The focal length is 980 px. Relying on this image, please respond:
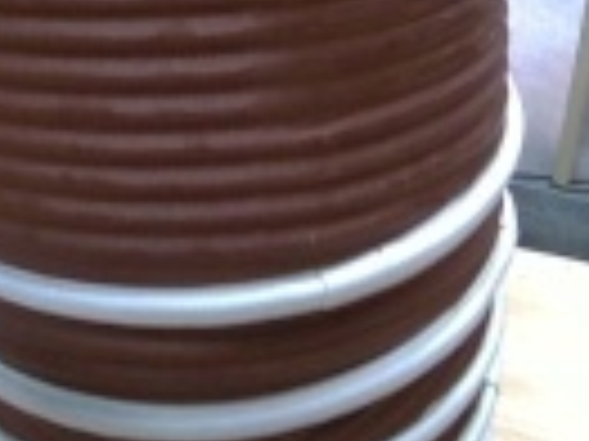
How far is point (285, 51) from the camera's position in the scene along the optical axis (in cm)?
9.8

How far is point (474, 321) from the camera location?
12.8cm

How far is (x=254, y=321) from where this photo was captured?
0.109 metres

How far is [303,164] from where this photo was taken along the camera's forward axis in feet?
0.340

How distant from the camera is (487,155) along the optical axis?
121 millimetres

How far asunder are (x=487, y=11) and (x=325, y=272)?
0.116ft

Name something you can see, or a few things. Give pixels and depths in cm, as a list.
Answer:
- cups (195, 159): 10.1 cm

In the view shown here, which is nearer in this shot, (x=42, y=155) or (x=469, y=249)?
(x=42, y=155)

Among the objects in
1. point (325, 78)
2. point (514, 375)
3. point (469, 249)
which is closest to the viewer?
point (325, 78)

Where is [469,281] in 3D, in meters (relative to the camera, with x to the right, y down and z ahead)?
(0.021, 0.007, 0.126)

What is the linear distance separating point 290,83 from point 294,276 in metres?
0.022

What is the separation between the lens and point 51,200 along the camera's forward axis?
106 mm

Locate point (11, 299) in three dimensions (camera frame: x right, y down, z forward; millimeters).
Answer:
(-33, 9, 110)

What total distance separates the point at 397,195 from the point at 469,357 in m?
0.034

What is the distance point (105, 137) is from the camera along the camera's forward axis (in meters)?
0.101

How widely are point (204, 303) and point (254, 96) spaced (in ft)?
0.077

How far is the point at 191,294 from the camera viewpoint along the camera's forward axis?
0.107 meters

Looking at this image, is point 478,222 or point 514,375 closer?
point 478,222
